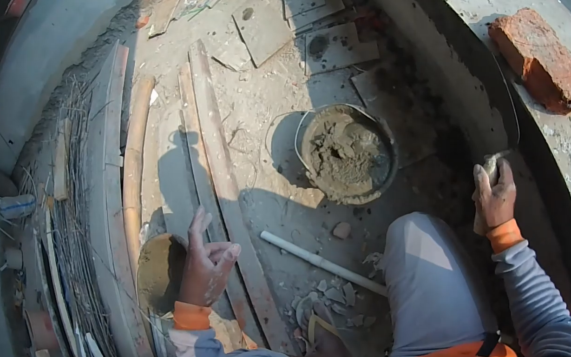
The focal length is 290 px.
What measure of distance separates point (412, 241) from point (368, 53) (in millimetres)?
645

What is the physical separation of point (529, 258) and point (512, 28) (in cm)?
36.5

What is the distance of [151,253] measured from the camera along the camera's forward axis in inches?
31.02

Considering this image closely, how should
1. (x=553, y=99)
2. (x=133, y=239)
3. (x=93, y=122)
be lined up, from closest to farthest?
(x=553, y=99) → (x=133, y=239) → (x=93, y=122)

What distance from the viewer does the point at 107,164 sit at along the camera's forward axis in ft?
3.525

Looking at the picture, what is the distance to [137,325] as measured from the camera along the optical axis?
90.4 centimetres

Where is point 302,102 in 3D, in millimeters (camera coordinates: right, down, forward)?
(55, -255, 939)

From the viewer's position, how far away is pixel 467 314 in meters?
0.382

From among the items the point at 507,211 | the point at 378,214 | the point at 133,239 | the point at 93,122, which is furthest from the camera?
the point at 93,122

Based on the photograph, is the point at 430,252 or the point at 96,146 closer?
the point at 430,252

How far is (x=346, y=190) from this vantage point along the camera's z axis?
0.665 metres

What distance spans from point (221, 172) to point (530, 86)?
0.872 metres

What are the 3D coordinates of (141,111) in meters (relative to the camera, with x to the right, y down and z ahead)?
(-0.702, -0.323, 1.233)

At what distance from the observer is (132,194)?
3.652 feet

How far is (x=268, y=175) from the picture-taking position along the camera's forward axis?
931 millimetres

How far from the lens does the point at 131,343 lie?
0.848 metres

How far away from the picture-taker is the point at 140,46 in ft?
5.365

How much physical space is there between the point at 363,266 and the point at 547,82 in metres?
0.636

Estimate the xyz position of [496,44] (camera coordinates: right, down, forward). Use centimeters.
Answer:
(33.1, -22.5, 33.2)

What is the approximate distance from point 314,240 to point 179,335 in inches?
21.40

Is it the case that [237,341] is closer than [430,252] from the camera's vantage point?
No

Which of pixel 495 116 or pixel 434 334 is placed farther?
pixel 495 116

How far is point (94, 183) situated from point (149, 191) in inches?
12.47
